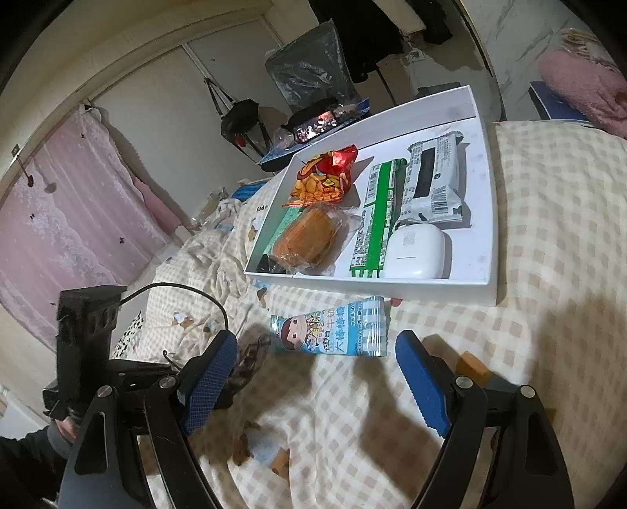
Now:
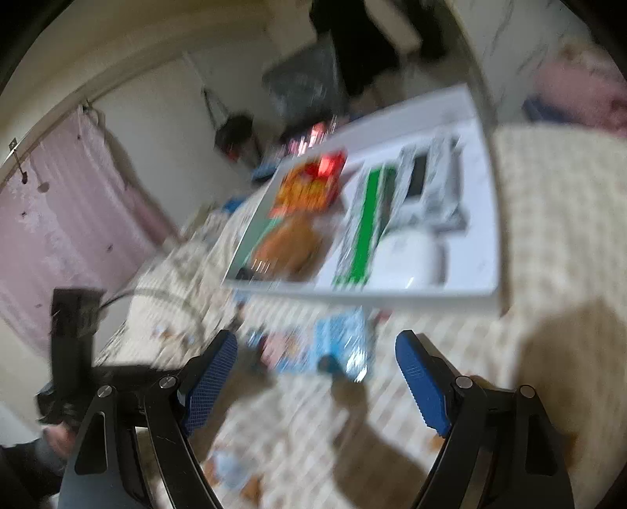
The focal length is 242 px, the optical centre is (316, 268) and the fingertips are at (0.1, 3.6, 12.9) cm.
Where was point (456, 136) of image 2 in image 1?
[460, 136]
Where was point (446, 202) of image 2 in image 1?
[450, 200]
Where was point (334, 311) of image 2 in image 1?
[352, 297]
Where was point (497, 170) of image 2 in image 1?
[497, 169]
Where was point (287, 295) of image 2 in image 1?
[306, 283]
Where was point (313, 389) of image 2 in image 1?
[335, 367]
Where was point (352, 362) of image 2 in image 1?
[369, 341]
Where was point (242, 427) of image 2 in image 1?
[269, 405]
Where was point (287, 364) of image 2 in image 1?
[310, 346]
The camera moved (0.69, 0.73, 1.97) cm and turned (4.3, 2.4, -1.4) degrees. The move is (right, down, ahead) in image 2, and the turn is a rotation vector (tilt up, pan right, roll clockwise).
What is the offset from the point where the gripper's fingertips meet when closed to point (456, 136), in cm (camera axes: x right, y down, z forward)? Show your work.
In image 1: (460, 136)
Lens distortion: too large to triangulate
Estimated depth ≈ 16.4 cm
Right of the camera ≈ 12.4 cm
Down from the camera ≈ -11.7 cm
From the fingertips = (right, down, depth) − fingertips = (12.4, -11.7, 16.4) − (0.1, 3.6, 12.9) = (12.3, -15.3, 3.5) cm
Between the fingers? no
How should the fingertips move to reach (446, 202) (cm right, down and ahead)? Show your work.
In image 1: (450, 200)
Lens distortion: significant, but it mostly cancels in the depth
With the camera's turn undone = (450, 200) rotated by (-4.3, -2.4, 1.4) degrees = (436, 223)
Shift in y = 223 − 202 = 21 px
Pixels from centre = 223 − 268 = -45 px
Depth = (focal length × move down − pixels from centre × move ahead) ÷ shift = (242 × 0.73 − (-45) × 1.97) ÷ 21 = (176.66 − (-88.65)) ÷ 21 = 265.31 ÷ 21 = 12.6 cm
Right of the camera ≈ 7.7 cm
Down from the camera ≈ -3.9 cm
From the fingertips = (right, down, depth) − fingertips = (7.7, -3.9, 12.6) − (0.1, 3.6, 12.9) = (7.6, -7.5, -0.3) cm
Between the fingers? no
